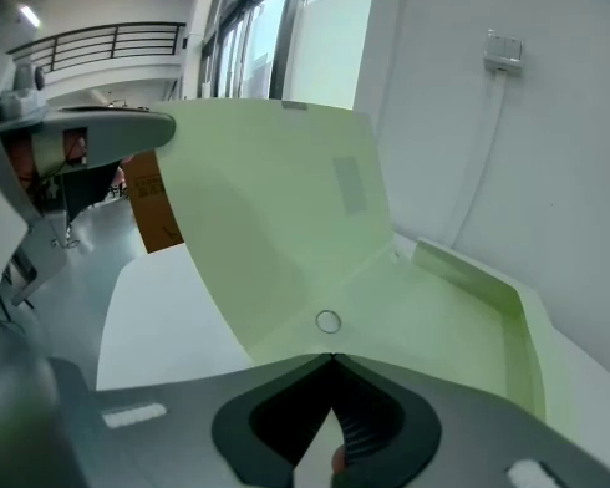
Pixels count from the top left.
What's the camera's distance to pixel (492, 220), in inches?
11.7 in.
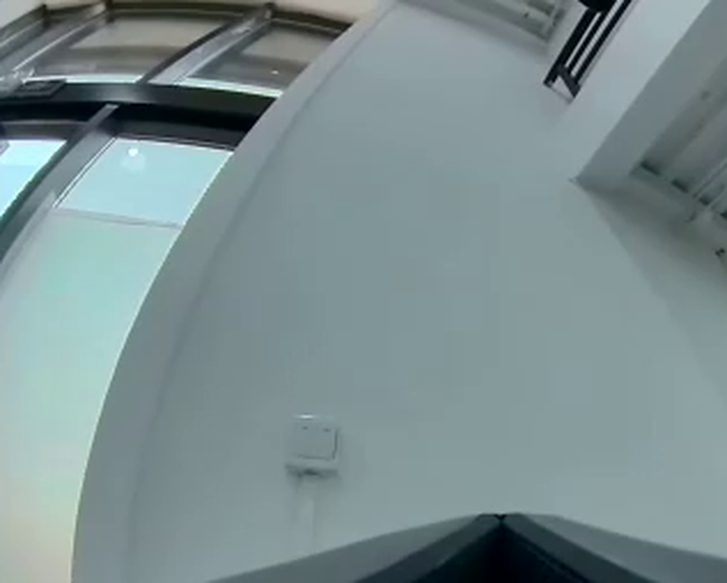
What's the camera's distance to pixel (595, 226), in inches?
42.5 in.
